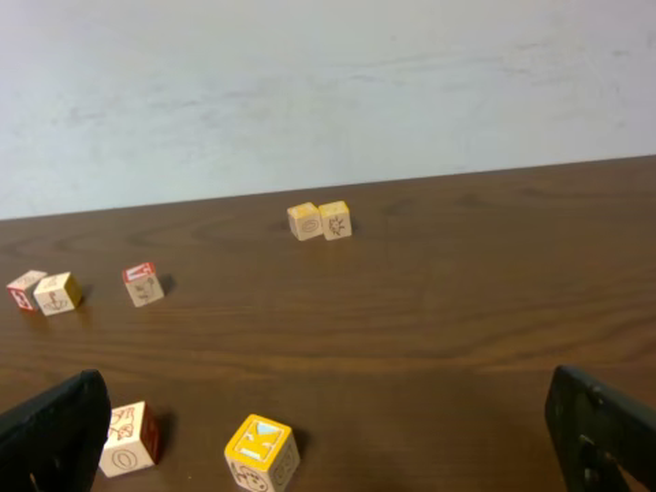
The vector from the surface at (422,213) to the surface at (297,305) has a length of 19.7cm.
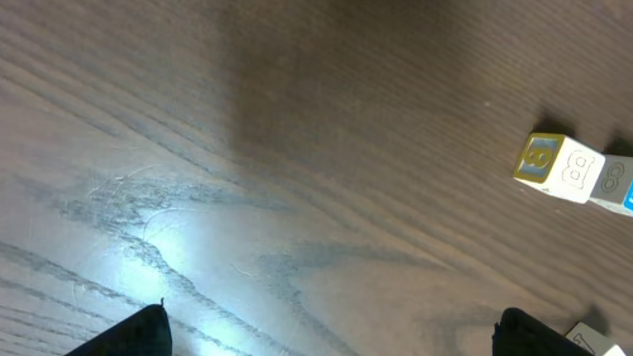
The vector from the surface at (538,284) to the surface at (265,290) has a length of 17.6cm.
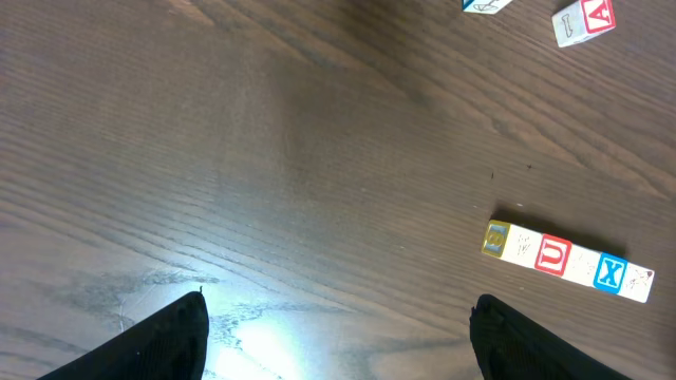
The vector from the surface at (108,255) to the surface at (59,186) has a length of 5.9cm.
